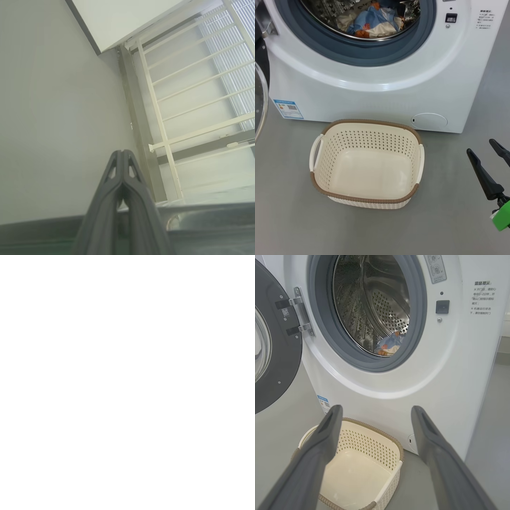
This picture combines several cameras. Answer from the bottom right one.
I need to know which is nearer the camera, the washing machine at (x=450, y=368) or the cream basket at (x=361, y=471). The washing machine.
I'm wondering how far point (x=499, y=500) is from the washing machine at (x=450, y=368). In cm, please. 39.8 cm.
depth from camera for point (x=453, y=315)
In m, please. 0.324 m.
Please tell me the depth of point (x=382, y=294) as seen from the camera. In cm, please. 76.2 cm.
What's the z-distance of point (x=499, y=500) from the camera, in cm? 44.9 cm.
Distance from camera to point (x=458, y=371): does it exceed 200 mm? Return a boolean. True
